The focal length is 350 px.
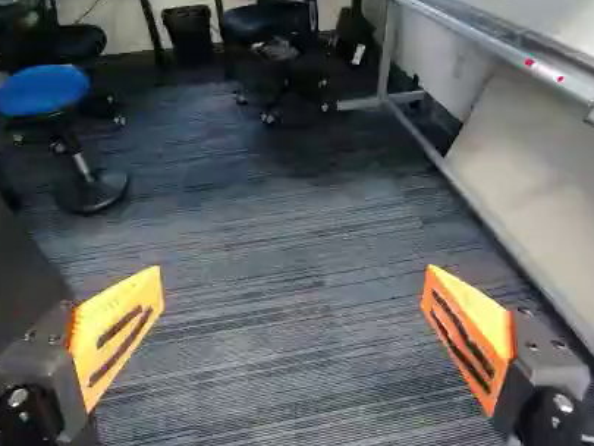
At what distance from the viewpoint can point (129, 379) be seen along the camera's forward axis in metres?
1.033

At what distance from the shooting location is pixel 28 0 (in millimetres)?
1727

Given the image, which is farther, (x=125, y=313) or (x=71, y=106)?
(x=71, y=106)

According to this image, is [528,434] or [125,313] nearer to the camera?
[528,434]

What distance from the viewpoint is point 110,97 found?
2.220m

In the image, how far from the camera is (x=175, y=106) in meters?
2.237

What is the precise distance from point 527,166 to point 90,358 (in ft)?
4.578

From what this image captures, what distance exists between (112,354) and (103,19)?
3.349 meters

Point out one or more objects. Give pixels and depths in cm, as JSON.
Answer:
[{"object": "charcoal carpet", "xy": [272, 269], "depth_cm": 129.6}, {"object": "stool seat", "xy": [40, 90], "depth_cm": 121.1}]

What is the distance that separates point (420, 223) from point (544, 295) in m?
0.461

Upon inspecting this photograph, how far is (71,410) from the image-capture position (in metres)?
0.118

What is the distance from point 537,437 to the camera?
0.329 ft

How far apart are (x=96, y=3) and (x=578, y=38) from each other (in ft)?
10.204

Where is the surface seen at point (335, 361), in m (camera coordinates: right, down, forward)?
(0.109, 0.401, 1.058)

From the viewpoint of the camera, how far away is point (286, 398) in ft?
3.264

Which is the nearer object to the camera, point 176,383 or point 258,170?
point 176,383

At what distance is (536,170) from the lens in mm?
1167

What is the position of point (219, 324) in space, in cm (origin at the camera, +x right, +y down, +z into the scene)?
(-25.3, 32.5, 114.6)
